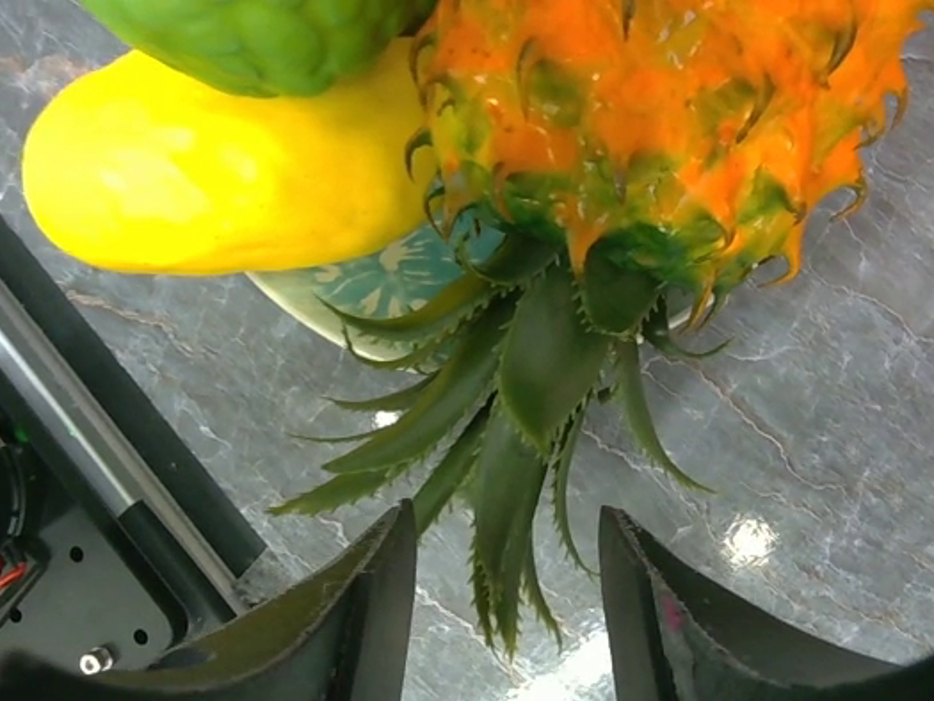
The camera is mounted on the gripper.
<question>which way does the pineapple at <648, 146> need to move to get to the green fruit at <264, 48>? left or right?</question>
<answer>left</answer>
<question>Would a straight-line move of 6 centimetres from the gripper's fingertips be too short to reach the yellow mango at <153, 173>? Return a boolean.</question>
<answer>True</answer>
